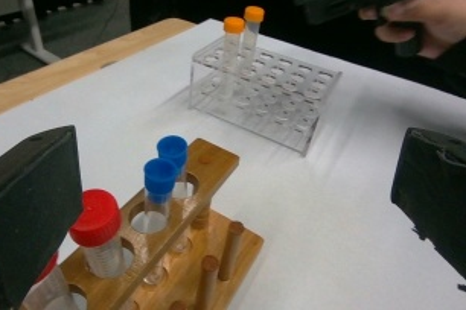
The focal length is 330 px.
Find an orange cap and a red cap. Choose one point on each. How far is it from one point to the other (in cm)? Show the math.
Orange cap: pixel (233, 23), depth ≈ 33.6 cm
Red cap: pixel (95, 230), depth ≈ 12.4 cm
Offset across the image ≈ 16.1 cm
Depth offset = 33.6 - 12.4 = 21.2 cm
Straight-line distance = sqrt(offset across the image^2 + depth offset^2) = sqrt(16.1^2 + 21.2^2) = 26.6 cm
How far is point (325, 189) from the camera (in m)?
0.327
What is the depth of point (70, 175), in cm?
8.3
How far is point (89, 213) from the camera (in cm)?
12.8
